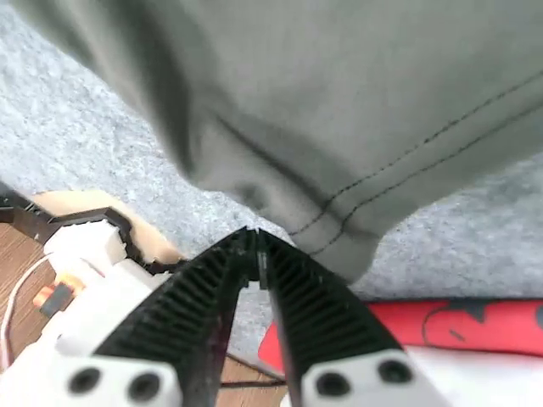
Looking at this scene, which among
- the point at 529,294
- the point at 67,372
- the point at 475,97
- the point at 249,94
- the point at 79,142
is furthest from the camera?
the point at 79,142

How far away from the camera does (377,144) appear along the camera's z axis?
0.122 metres

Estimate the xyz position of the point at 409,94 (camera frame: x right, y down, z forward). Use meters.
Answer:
(0.040, -0.029, 0.109)

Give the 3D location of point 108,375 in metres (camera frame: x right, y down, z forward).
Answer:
(-0.031, 0.035, 0.075)

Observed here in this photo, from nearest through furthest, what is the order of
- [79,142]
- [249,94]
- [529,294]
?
[249,94]
[529,294]
[79,142]

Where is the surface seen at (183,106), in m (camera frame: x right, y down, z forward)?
(-0.029, -0.032, 0.136)

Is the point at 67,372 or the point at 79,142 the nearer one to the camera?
the point at 67,372

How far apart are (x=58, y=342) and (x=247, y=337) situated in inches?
4.55

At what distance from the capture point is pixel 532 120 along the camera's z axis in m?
0.102

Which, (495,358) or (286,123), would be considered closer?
(286,123)

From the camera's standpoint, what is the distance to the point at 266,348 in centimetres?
20.2

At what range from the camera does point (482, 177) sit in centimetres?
11.8

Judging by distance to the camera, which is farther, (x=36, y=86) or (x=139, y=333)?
(x=36, y=86)

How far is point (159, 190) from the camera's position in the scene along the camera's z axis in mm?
187

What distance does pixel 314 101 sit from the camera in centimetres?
12.1

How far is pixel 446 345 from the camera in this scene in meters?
0.161

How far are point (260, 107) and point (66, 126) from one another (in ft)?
0.341

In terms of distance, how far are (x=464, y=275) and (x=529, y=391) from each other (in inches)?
1.82

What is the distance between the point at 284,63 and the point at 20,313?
26.9cm

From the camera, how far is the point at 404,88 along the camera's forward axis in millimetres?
108

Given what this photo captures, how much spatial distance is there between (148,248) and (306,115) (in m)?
0.149

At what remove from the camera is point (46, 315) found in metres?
0.262

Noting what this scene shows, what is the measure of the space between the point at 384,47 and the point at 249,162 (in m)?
0.058
